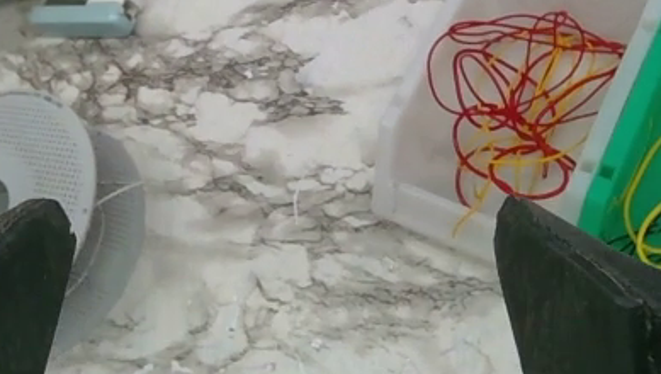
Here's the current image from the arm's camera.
distance camera pixel (503, 128)
Answer in centimeters. A rough figure will do. Leave out the unit.
48

What's the camera depth reading for the bins at (439, 153)? Answer in centimeters. A rough figure will do. Leave out the unit.
49

If you stretched a string from pixel (629, 50) straight to the bins at (439, 153), how long would it be? Answer in centimeters. A rough figure will do. Leave out the unit.
14

how far is pixel (379, 356) from pixel (503, 128) in real life
Answer in centimeters. A rough figure will do. Leave out the unit.
16

How far back from the lens is pixel (97, 73)? Answer in centimeters. A rough figure will do. Leave out the unit.
62

What is the depth value of pixel (639, 21)? Answer in centimeters. A rough figure will do. Leave out the unit.
40

